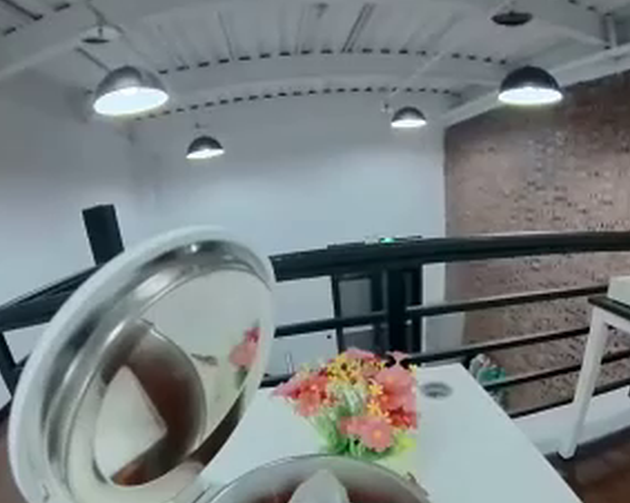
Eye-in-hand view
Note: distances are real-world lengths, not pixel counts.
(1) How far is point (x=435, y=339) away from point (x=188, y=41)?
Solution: 6.62 m
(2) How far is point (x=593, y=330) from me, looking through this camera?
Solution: 1.04 m
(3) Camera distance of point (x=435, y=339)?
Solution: 6.76 m
